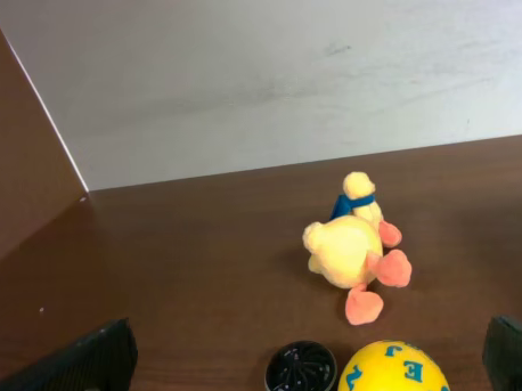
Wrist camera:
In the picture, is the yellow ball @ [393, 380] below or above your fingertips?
In the picture, the yellow ball @ [393, 380] is below the fingertips.
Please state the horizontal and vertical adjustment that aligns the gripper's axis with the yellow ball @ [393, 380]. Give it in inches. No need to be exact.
You'd move 2 inches right and 4 inches down.
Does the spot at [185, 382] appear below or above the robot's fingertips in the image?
In the image, the spot at [185, 382] is below the robot's fingertips.
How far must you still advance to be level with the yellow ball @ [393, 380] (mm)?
It's 73 millimetres.
